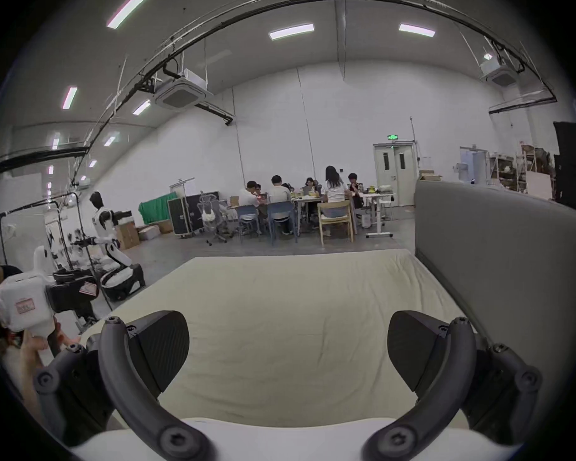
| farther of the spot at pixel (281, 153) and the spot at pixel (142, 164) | spot at pixel (142, 164) |
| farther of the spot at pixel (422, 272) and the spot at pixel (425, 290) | spot at pixel (422, 272) |
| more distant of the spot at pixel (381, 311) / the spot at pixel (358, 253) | spot at pixel (358, 253) |
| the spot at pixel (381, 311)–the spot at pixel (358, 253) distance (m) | 0.686 |
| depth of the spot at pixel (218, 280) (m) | 1.182 |
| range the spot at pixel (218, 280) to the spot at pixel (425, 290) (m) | 1.276 |
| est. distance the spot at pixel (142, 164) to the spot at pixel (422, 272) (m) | 11.801 |
